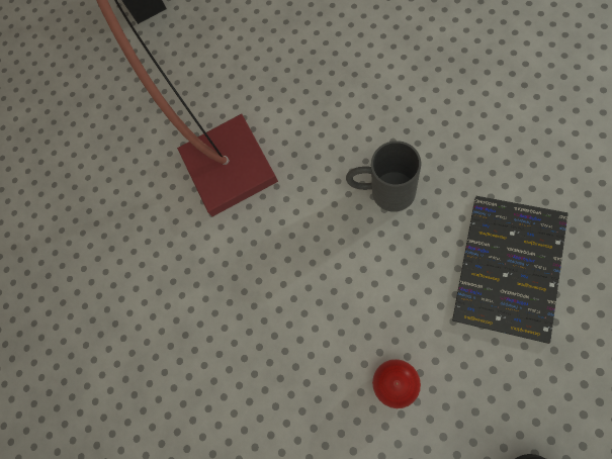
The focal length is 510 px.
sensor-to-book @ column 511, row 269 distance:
71.2 centimeters.
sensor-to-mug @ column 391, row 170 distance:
77.6 centimeters.
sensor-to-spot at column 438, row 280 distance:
73.1 centimeters.
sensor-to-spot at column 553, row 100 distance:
78.4 centimeters.
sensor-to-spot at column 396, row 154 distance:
72.1 centimeters.
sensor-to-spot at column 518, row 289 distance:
70.3 centimeters.
